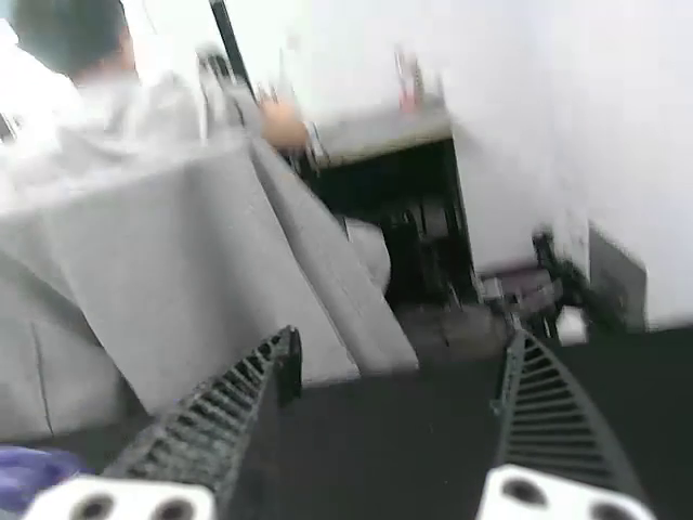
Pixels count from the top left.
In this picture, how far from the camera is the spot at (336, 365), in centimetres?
58.4 centimetres

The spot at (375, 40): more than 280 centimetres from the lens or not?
No

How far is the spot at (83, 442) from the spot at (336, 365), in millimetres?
271 millimetres

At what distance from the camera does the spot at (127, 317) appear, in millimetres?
547 millimetres

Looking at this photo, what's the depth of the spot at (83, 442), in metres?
0.480 metres

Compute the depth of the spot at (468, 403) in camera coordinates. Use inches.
15.3 inches

